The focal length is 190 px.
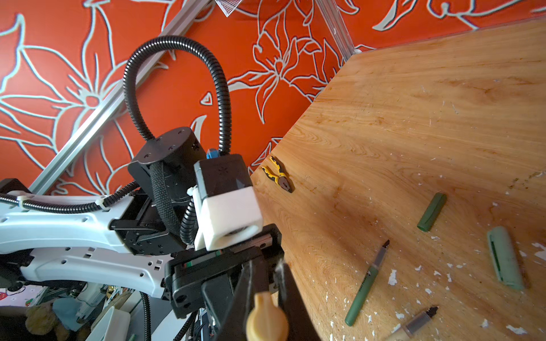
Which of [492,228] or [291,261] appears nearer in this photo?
[492,228]

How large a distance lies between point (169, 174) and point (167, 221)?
45 mm

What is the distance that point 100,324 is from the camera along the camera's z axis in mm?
636

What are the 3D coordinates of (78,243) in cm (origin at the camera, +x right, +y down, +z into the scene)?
(-23.8, 9.3, 24.1)

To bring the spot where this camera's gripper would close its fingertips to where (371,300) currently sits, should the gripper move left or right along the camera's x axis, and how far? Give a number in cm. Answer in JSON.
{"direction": "right", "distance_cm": 14.4}

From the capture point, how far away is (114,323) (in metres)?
0.587

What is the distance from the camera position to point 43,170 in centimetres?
49.5

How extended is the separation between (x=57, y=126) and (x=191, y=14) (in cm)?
43.0

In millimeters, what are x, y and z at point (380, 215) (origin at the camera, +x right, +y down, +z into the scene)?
(188, 79, 316)

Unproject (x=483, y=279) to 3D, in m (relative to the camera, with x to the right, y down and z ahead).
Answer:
(0.236, 0.117, 0.209)

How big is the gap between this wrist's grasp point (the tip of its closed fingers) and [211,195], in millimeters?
47

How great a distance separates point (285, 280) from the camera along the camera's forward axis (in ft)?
0.256

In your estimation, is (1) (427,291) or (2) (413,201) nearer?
(1) (427,291)

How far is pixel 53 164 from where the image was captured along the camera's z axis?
48.1 cm

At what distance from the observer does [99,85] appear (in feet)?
1.592

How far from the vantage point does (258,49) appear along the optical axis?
1.999 feet

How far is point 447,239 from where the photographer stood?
246 mm

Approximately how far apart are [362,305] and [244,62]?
24.69 inches

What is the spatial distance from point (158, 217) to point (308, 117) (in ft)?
1.767

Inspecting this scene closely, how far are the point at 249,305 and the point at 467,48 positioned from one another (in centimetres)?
58.9

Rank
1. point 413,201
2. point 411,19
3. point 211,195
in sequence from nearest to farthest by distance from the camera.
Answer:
point 211,195 < point 413,201 < point 411,19

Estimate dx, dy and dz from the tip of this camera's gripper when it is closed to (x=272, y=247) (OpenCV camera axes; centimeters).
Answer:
(0.7, 2.5, 9.0)

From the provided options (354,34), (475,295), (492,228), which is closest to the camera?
(475,295)

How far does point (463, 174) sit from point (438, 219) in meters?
0.074

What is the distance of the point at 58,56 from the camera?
442 mm

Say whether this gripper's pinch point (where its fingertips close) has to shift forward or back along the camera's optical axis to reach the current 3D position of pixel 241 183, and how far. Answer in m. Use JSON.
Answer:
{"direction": "forward", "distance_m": 0.020}

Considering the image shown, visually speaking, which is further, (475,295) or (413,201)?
(413,201)
